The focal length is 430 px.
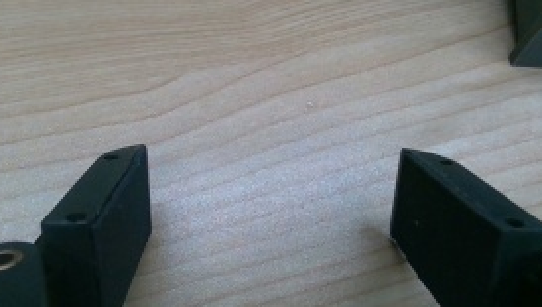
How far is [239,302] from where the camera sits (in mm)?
103

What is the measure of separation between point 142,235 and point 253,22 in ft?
0.28

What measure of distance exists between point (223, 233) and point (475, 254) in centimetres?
6.0

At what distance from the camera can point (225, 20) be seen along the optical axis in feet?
0.48

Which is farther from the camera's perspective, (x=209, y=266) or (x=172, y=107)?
(x=172, y=107)

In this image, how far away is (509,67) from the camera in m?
0.15

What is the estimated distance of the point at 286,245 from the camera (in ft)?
0.37

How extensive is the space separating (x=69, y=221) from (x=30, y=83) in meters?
0.08

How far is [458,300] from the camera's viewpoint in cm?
7.6

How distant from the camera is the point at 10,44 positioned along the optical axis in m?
0.13

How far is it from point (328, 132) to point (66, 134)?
0.252 feet

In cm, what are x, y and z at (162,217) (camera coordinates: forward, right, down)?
(11.1, -2.9, 1.7)

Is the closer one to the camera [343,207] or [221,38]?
[343,207]

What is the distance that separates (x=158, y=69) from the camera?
0.439 ft

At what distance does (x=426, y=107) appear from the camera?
0.452 ft

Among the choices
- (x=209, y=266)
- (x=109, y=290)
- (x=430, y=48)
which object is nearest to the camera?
(x=109, y=290)

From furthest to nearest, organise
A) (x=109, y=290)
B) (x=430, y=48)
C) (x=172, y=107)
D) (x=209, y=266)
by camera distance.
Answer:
(x=430, y=48) → (x=172, y=107) → (x=209, y=266) → (x=109, y=290)

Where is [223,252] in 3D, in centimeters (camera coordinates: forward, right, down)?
(10.9, -1.2, 2.5)

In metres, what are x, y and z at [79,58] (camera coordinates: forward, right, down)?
(0.133, -0.062, -0.031)

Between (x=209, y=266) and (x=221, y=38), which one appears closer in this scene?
(x=209, y=266)

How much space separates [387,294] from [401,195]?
1.16 inches

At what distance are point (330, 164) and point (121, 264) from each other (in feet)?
0.22

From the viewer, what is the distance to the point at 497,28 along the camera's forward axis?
15.8 cm
